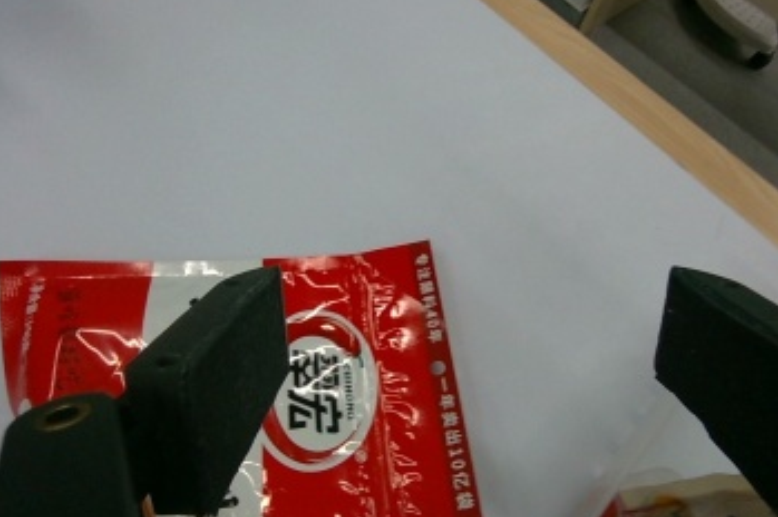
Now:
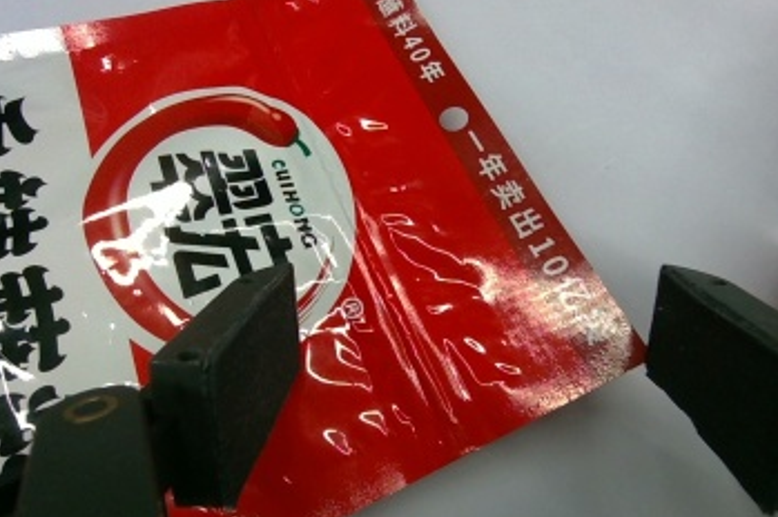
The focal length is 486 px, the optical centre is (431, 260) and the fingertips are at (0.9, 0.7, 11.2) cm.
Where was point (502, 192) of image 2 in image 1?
[447, 417]
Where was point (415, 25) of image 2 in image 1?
[436, 304]
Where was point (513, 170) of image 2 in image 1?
[456, 406]
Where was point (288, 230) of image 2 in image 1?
[342, 408]
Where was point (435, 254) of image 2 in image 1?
[407, 438]
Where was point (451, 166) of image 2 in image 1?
[428, 395]
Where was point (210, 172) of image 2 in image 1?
[314, 364]
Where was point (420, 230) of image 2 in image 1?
[404, 422]
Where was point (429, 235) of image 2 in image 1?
[408, 425]
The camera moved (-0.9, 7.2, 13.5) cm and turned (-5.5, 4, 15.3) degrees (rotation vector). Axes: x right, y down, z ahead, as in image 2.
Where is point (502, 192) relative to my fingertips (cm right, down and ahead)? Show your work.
Same point in image 1: (447, 417)
Lens distortion: small
With the camera's turn undone = (447, 417) rotated by (5.5, -4, -15.3) degrees = (447, 362)
Shift in y = 362 − 192 = 170 px
Pixels from centre = 362 − 260 = 102 px
Depth = (focal length × move down − pixels from centre × move ahead) / shift = (486 × 7.2 − 102 × 13.5) / 170 = (3499.2 − 1377) / 170 = 2122.2 / 170 = 12.5 cm
Right of the camera = (x − centre x) × depth / focal length = (502 − 431) × 12.5 / 486 = 1.8 cm
Down from the camera = (y − centre y) × depth / focal length = (192 − 260) × 12.5 / 486 = -1.7 cm
From the fingertips = (right, down, depth) − fingertips = (1.8, -1.7, 12.5) − (0.9, 0.7, 11.2) = (0.9, -2.4, 1.3) cm
If I closed now, would that point be between the fingertips? no
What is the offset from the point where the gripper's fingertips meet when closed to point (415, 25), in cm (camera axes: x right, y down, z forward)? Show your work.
Same point in image 1: (436, 304)
Lens distortion: small
With the camera's turn undone = (436, 304) rotated by (5.5, -4, -15.3) degrees = (408, 259)
Shift in y = 259 − 25 = 234 px
Pixels from centre = 259 − 260 = -1 px
Depth = (focal length × move down − pixels from centre × move ahead) / shift = (486 × 7.2 − (-1) × 13.5) / 234 = (3499.2 − (-13.5)) / 234 = 3512.7 / 234 = 15.0 cm
Right of the camera = (x − centre x) × depth / focal length = (415 − 431) × 15.0 / 486 = -0.5 cm
Down from the camera = (y − centre y) × depth / focal length = (25 − 260) × 15.0 / 486 = -7.3 cm
From the fingertips = (right, down, depth) − fingertips = (-0.5, -7.3, 15.0) − (0.9, 0.7, 11.2) = (-1.4, -8.0, 3.8) cm
If I closed now, would that point be between the fingertips? no
